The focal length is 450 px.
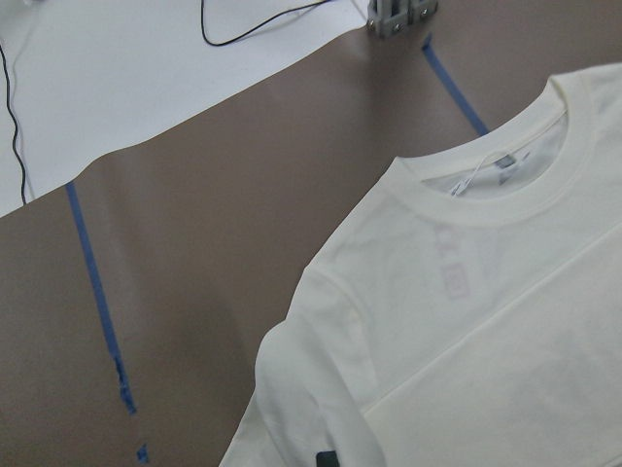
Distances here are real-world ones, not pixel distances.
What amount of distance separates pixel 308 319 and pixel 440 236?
13.8 centimetres

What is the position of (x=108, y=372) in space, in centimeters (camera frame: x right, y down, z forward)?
(-18.8, 12.6, 41.7)

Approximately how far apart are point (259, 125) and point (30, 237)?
27.1 centimetres

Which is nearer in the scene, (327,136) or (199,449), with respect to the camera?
(199,449)

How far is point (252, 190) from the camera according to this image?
17.78 inches

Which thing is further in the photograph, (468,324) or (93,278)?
(93,278)

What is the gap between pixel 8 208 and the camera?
2.066ft

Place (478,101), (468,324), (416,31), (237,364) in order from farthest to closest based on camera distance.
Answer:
(416,31) → (478,101) → (237,364) → (468,324)

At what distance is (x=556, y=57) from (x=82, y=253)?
511mm

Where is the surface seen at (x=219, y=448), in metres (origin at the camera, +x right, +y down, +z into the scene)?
(-0.077, 0.178, 0.379)

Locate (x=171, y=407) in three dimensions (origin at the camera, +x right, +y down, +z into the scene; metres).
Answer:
(-0.123, 0.150, 0.397)

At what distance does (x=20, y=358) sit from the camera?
437mm

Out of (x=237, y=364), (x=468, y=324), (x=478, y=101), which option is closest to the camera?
(x=468, y=324)

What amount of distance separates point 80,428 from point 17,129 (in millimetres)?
487

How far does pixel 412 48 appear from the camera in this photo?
471mm

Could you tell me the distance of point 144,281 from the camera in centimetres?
44.0

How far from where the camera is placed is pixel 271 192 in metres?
0.45

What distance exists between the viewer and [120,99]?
0.66 metres

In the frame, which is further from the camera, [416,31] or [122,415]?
[416,31]

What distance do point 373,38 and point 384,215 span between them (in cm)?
20.2

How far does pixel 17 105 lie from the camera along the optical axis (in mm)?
690

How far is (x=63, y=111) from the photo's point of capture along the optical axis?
0.67 meters

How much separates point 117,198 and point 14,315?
0.15 metres
